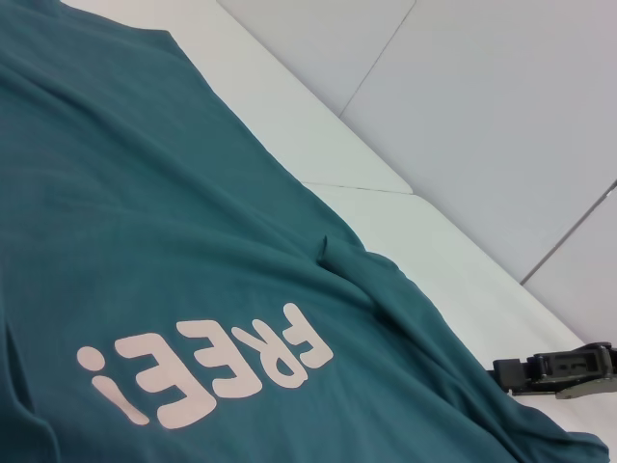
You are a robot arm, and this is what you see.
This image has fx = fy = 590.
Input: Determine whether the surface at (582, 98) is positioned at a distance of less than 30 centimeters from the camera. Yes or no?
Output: no
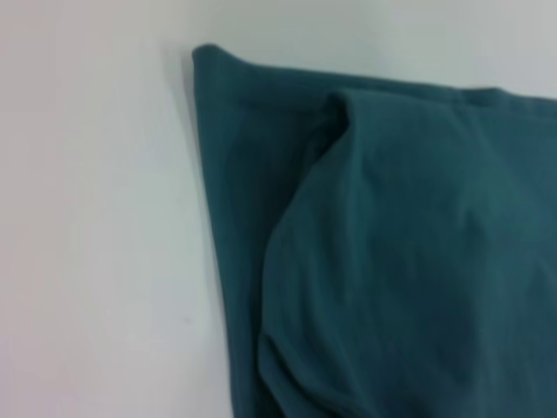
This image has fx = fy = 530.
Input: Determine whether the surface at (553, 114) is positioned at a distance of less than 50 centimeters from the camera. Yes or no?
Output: yes
